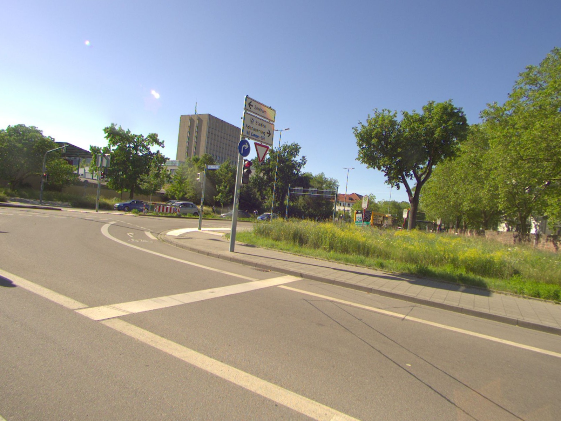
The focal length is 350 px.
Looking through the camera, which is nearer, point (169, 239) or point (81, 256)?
point (81, 256)

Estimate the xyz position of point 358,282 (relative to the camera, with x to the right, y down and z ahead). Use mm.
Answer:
(2062, 1846, 9183)

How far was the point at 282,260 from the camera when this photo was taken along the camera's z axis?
11421 mm

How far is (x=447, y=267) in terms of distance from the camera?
11.7 m

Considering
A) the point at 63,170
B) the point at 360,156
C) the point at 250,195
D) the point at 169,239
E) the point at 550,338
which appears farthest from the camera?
the point at 250,195

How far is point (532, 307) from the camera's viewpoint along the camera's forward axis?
854 cm

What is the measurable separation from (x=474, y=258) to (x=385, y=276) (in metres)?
3.45

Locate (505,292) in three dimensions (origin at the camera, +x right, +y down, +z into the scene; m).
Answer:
(6.26, 2.21, 9.76)

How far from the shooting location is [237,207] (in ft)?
259

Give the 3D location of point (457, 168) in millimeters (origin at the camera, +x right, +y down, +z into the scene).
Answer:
(22876, -5160, 45747)

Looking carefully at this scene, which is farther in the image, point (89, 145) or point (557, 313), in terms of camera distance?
point (89, 145)

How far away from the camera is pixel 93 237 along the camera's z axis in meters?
12.4

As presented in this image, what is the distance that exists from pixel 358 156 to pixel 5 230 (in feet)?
72.6

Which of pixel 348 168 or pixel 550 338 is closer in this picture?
pixel 550 338

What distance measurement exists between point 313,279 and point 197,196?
61719mm

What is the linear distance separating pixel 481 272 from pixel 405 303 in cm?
537

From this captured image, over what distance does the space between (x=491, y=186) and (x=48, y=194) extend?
51.9m

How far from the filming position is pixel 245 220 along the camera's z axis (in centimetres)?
4083

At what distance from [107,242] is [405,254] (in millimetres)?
10478

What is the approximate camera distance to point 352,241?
13.8m

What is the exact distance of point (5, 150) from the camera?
118 ft

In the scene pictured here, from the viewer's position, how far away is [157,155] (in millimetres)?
54534

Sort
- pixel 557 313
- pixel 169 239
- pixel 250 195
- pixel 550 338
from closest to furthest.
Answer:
pixel 550 338 < pixel 557 313 < pixel 169 239 < pixel 250 195
